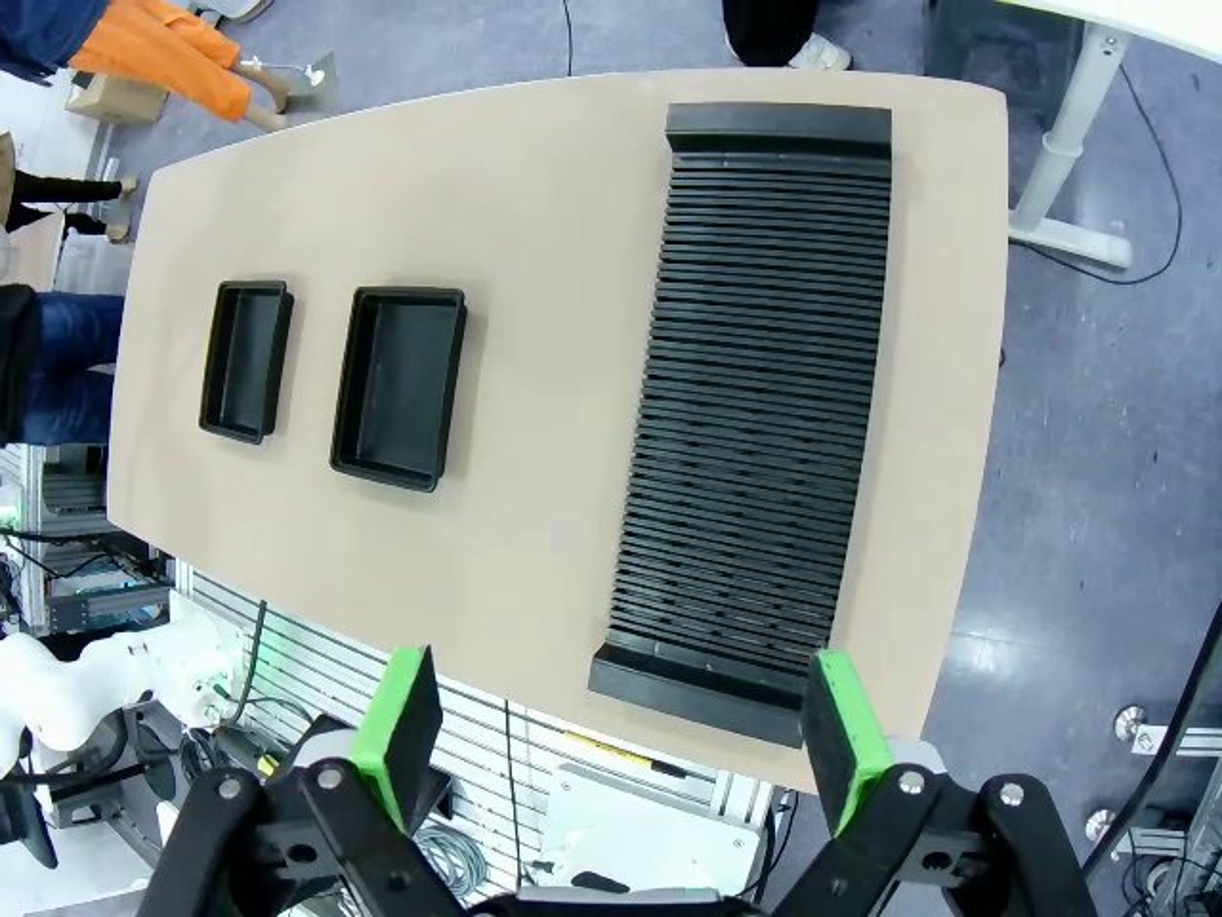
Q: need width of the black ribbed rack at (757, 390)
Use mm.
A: 176 mm
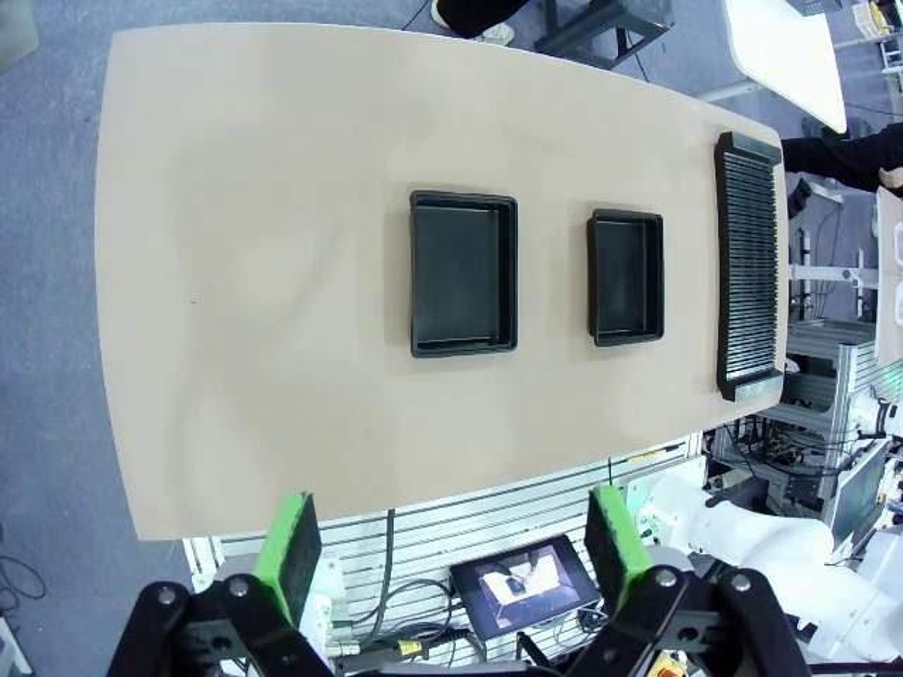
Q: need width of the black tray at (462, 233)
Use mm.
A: 127 mm
